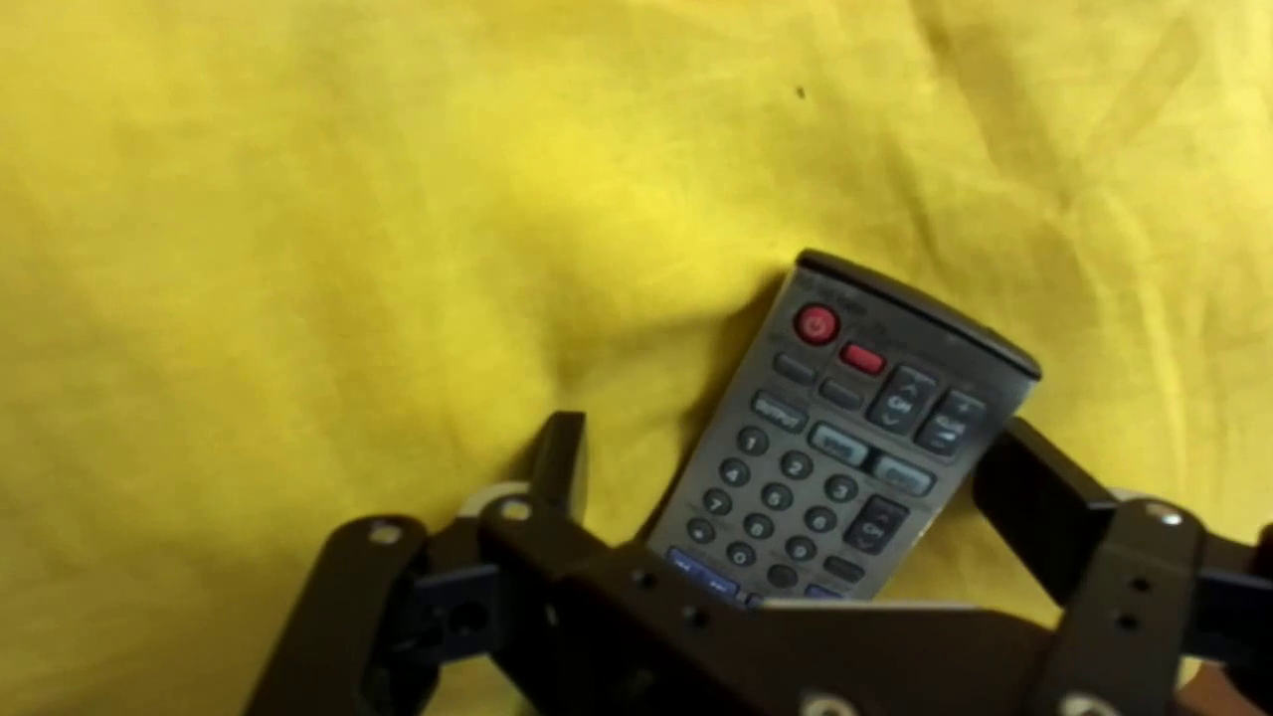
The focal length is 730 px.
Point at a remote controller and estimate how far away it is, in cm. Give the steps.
Position in the image: (844, 438)
Edge pixels: (726, 391), (941, 509)
Apparent size = √((941 - 726)² + (509 - 391)²) = 245 px
Real size ≈ 5.1 cm
Depth = focal length · real size / apparent size = 730 · 5.1 / 245 = 15.2 cm
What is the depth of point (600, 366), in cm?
14.6
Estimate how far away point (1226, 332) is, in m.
0.165
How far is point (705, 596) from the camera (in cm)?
8.9
